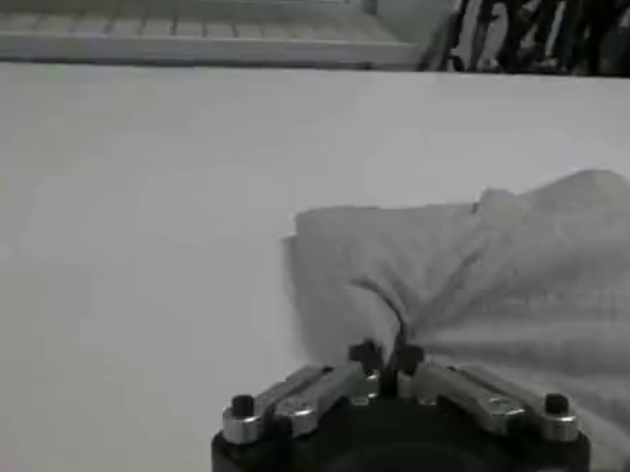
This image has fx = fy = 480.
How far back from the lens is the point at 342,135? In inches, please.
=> About 17.7 inches
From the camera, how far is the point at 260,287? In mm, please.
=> About 273 millimetres
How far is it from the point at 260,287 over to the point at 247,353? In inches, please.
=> About 1.9 inches
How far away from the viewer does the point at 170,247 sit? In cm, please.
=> About 29.8 centimetres
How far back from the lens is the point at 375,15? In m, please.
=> About 1.265 metres
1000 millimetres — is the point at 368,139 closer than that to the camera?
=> Yes
